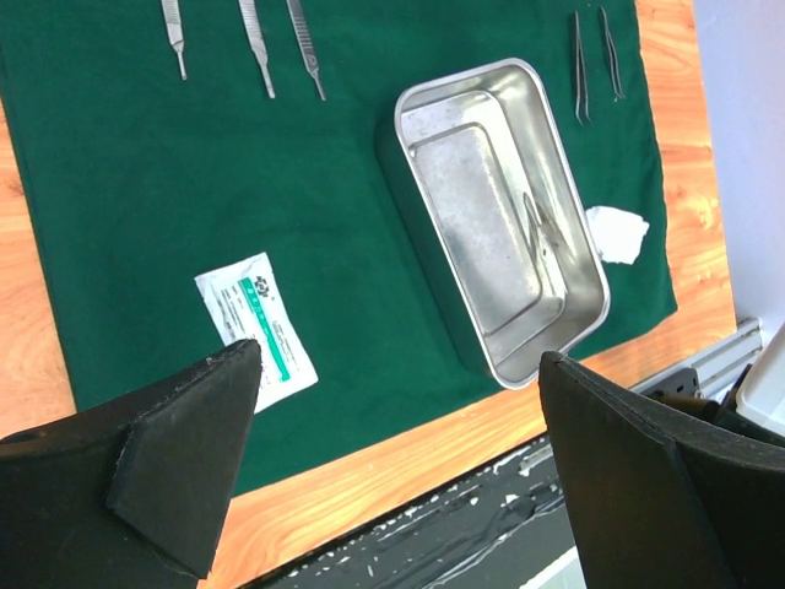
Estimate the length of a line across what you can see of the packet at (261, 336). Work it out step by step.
True span ≈ 9.3 cm
Endpoints: (229, 265), (289, 396)
Apparent span = √((289 - 229)² + (396 - 265)²) = 144 px
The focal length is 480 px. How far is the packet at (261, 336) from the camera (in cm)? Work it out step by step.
Distance = focal length × true span / apparent span = 480 × 9.3 / 144 = 31.0 cm
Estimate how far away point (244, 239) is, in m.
0.31
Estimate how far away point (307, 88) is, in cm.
33.2
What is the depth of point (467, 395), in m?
0.40
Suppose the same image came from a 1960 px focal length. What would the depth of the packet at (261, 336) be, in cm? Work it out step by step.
Distance = focal length × true span / apparent span = 1960 × 9.3 / 144 = 126.6 cm
